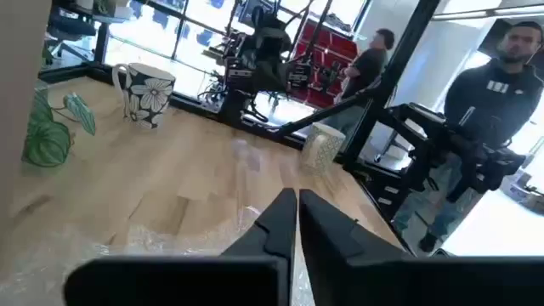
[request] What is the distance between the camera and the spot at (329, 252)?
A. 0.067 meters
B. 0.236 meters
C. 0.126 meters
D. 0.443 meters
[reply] A
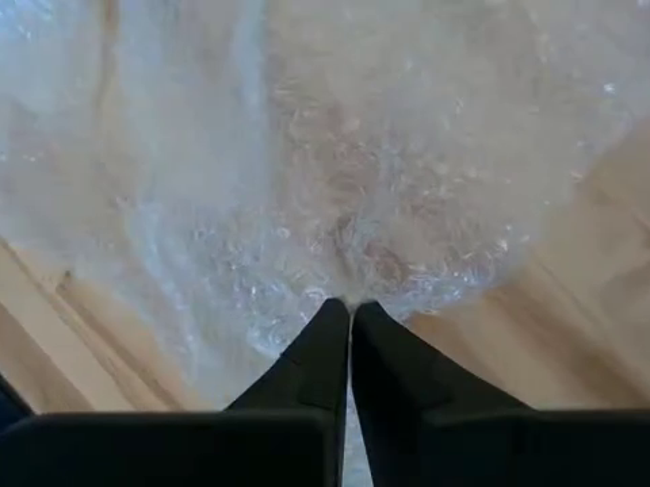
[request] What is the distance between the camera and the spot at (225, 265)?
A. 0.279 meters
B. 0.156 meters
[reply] A
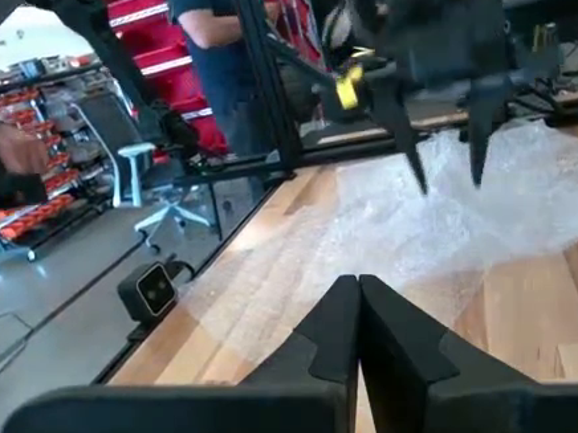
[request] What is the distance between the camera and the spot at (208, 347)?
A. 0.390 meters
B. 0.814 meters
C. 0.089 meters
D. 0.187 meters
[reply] A
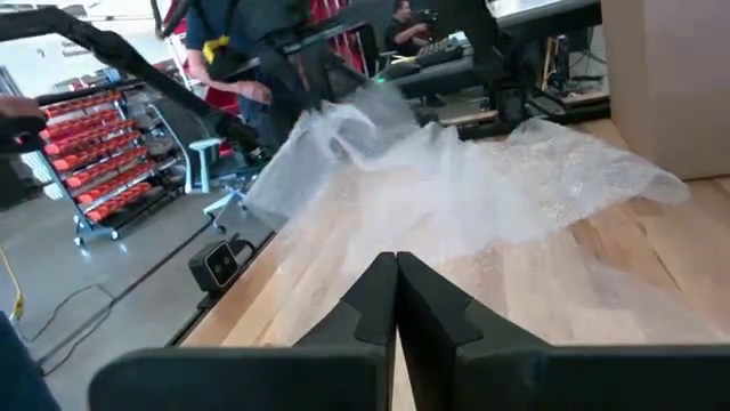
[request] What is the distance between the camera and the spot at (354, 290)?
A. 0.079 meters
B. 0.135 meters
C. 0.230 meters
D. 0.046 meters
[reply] A
